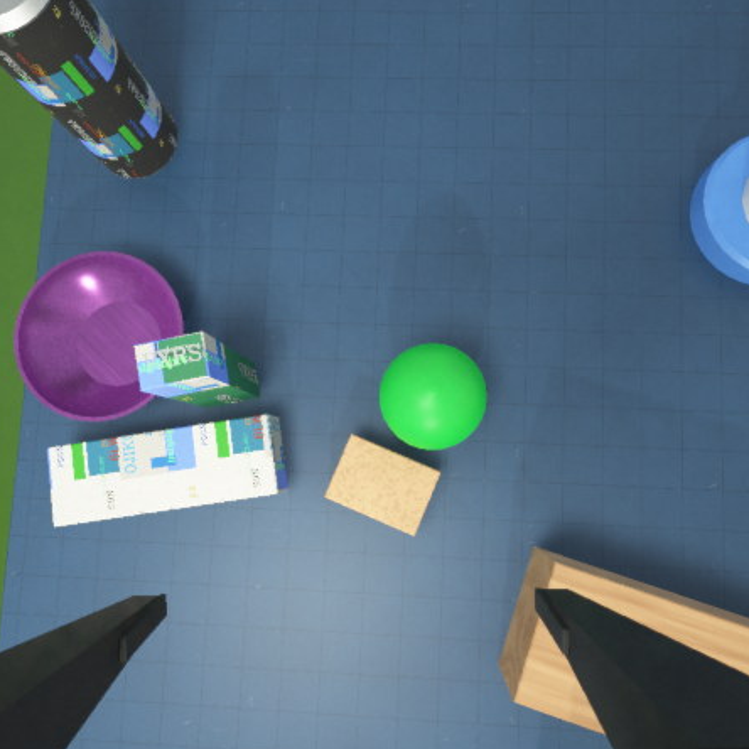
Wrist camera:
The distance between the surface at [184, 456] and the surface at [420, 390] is 140 millimeters.
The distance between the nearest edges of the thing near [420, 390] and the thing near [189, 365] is 75 millimeters.
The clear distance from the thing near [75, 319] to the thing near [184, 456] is 10 millimeters.
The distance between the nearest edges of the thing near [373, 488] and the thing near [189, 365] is 63 millimeters.
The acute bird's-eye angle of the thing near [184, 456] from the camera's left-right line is 8°.
